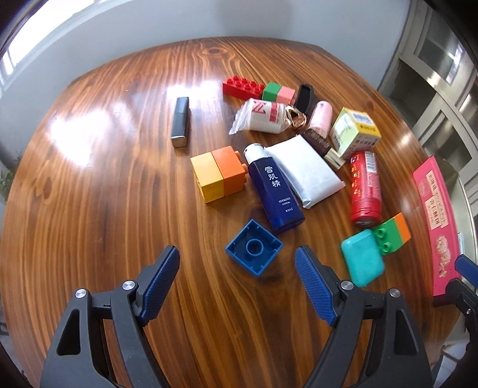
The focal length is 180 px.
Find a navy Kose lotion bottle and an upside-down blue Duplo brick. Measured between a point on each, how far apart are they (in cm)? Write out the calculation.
Navy Kose lotion bottle: at (275, 192), depth ≈ 15.2 cm
Upside-down blue Duplo brick: at (254, 247), depth ≈ 13.5 cm
Gap in the image plane ≈ 4.6 cm
Depth gap = 15.2 - 13.5 = 1.7 cm
Straight-line distance = √(gap in the image plane² + depth gap²) = √(4.6² + 1.7²) = 4.9 cm
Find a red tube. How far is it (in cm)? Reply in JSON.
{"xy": [366, 186], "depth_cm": 15.4}
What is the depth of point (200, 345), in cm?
11.3
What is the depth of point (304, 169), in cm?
16.9
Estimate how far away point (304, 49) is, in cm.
42.5
